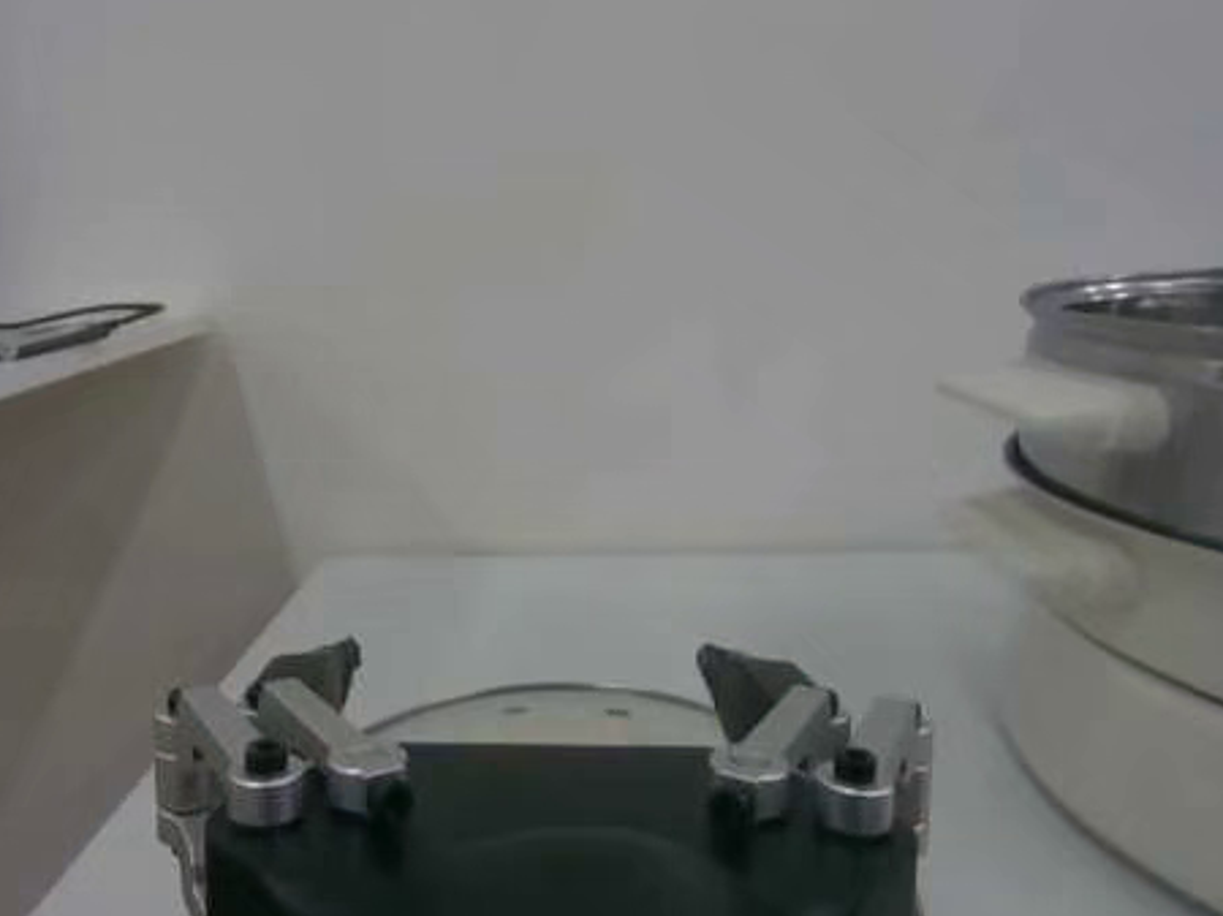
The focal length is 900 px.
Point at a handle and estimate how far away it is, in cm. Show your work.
Pixel: (1099, 411)
Edges: (942, 381), (1166, 426)
Apparent size = sqrt((1166 - 942)^2 + (426 - 381)^2) = 228 px
Actual size: about 8.6 cm
Depth = focal length * actual size / apparent size = 900 * 8.6 / 228 = 33.9 cm
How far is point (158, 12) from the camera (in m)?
0.664
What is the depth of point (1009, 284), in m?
0.633
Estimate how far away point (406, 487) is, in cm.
72.5
